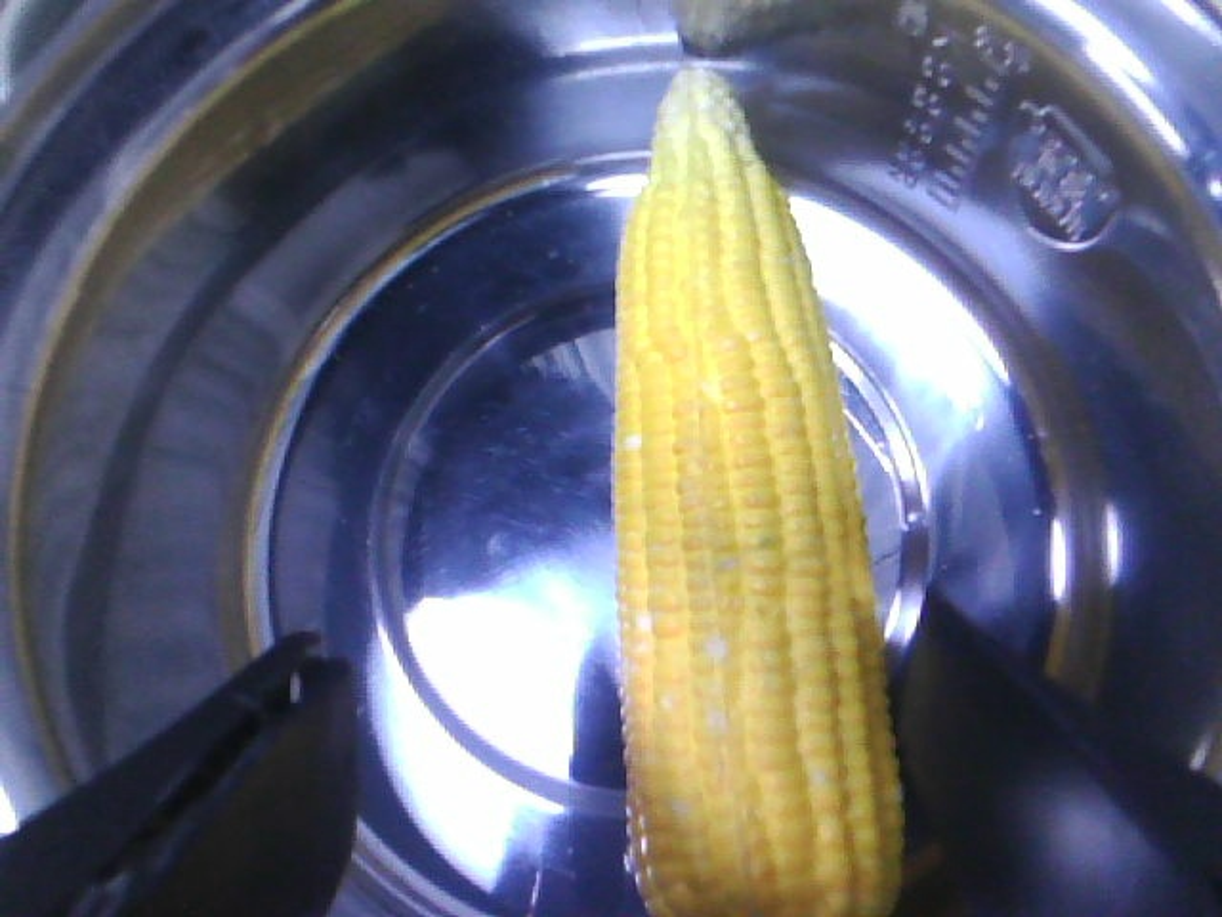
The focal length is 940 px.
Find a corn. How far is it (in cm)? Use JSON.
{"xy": [757, 726], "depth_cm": 11.9}
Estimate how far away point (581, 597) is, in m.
0.211
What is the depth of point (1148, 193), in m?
0.151
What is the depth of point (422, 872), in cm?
18.3
